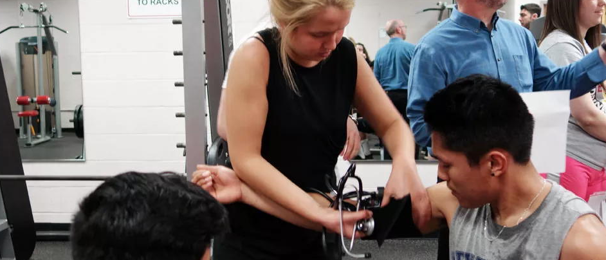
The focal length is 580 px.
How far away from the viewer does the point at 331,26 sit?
3.59 ft

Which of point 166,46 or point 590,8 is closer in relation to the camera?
point 590,8

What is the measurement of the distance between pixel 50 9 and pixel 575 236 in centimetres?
717

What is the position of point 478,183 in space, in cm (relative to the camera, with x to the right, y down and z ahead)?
(34, 10, 111)

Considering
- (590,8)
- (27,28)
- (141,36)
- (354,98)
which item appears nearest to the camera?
(354,98)

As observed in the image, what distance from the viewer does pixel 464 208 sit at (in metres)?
1.26

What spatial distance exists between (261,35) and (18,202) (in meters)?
2.95

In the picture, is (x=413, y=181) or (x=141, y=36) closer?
(x=413, y=181)

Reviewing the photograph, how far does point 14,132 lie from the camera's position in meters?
3.44

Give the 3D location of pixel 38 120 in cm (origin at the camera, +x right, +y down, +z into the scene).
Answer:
(-343, -12, 747)

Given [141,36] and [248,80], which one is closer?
[248,80]

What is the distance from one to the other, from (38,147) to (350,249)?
6745mm

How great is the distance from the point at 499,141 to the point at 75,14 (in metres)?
6.53

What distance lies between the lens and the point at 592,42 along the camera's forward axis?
7.49 ft

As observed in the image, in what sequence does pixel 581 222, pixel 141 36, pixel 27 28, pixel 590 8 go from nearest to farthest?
1. pixel 581 222
2. pixel 590 8
3. pixel 141 36
4. pixel 27 28

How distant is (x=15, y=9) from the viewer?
7.61 metres

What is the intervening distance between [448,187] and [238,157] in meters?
0.44

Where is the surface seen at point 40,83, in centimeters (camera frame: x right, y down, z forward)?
(-324, -57, 709)

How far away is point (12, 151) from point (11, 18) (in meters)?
5.04

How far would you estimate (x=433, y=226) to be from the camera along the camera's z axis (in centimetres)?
133

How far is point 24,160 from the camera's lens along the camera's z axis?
14.1 ft

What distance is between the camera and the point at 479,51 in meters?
1.74

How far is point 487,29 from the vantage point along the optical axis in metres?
1.76
